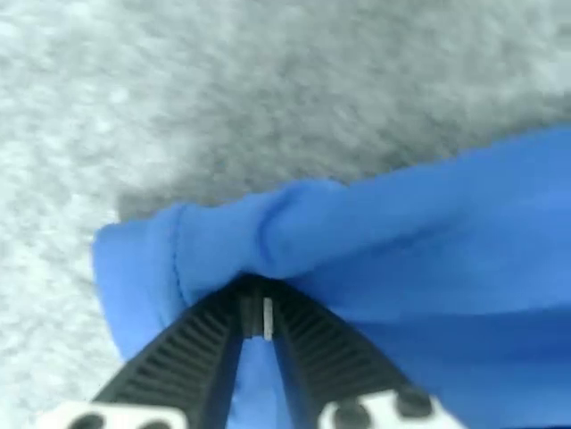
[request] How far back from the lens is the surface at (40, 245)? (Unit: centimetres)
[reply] It's roughly 12.1cm from the lens.
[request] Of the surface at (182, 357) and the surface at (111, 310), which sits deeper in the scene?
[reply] The farther one is the surface at (111, 310).
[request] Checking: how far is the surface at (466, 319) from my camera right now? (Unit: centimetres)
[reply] Its depth is about 11.3cm.
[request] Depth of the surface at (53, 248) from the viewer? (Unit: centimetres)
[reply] 12.1cm or so.
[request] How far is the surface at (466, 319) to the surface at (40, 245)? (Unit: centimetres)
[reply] About 12.6cm.
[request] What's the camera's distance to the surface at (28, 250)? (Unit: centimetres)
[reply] Roughly 12.1cm from the viewpoint.
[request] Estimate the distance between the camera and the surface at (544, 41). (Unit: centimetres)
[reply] About 10.3cm.
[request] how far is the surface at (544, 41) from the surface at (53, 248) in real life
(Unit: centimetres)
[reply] The distance is about 14.7cm.
